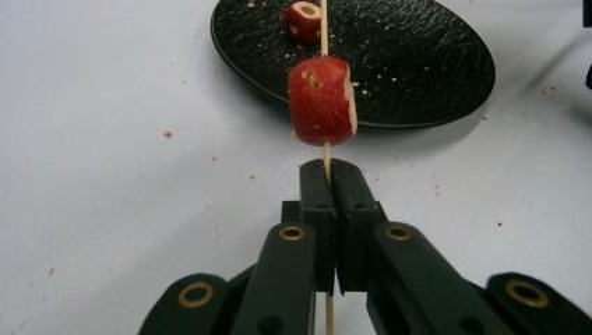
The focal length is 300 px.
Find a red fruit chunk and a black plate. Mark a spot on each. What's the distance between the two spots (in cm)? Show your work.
Red fruit chunk: at (323, 115), depth ~ 8.4 cm
Black plate: at (416, 53), depth ~ 23.8 cm
Gap across the image ~ 11.6 cm
Depth gap = 23.8 - 8.4 = 15.4 cm
Straight-line distance = sqrt(gap across the image**2 + depth gap**2) = sqrt(11.6**2 + 15.4**2) = 19.3 cm
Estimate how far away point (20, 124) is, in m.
0.167
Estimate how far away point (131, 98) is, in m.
0.188
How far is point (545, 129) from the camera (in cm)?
21.5
